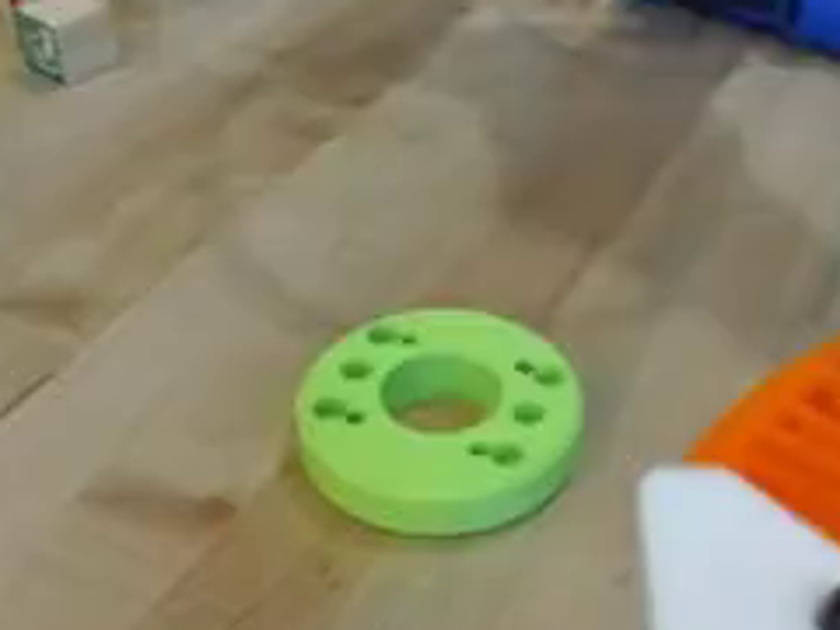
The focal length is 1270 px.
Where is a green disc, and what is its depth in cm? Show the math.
Pixel: (439, 400)
Endpoints: (299, 421), (579, 421)
Size in the image = 579 - 299 = 280 px
Actual size ≈ 8.4 cm
Depth = focal length · actual size / size in the image = 1270 · 8.4 / 280 = 38.1 cm
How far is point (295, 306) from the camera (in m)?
0.455
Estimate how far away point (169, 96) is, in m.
0.568
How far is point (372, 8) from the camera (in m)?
0.653
